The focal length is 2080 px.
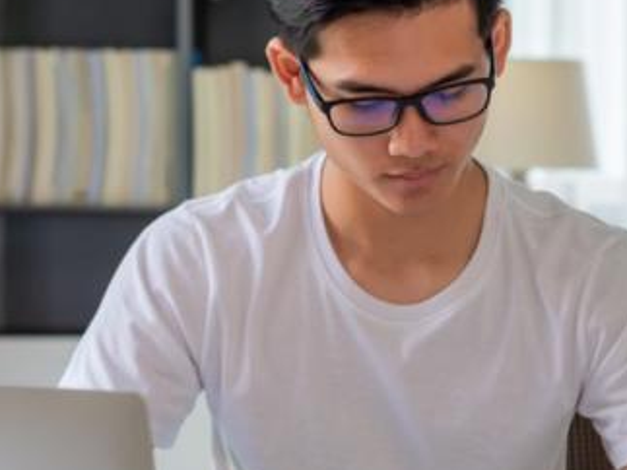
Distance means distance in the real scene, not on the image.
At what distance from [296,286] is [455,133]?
290 mm

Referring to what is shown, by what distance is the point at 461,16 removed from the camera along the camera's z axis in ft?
6.15

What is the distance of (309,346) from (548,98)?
1.66m

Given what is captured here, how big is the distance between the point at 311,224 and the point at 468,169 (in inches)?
6.9

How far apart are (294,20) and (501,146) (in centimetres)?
173

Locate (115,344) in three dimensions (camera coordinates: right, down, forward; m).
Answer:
(-0.19, 0.11, 2.05)

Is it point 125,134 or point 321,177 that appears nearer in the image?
point 321,177

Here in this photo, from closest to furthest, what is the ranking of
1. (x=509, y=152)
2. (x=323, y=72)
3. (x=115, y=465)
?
(x=115, y=465) → (x=323, y=72) → (x=509, y=152)

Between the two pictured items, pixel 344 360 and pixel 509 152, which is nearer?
pixel 344 360

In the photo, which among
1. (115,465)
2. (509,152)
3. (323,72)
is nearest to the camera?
(115,465)

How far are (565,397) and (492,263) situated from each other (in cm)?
15

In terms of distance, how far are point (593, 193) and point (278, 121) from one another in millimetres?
693

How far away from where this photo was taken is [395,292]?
81.2 inches

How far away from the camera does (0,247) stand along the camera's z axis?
4.19 metres

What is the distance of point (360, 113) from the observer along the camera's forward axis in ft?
6.09

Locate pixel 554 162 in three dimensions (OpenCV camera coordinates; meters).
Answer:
(0.42, -0.13, 3.61)

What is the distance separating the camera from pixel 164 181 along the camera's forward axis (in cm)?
399

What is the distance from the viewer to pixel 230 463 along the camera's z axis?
211 centimetres

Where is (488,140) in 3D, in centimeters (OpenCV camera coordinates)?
(31, -16, 362)

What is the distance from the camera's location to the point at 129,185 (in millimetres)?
3983

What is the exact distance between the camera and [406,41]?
1.85m

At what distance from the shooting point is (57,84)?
13.0 ft

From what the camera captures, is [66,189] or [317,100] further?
[66,189]
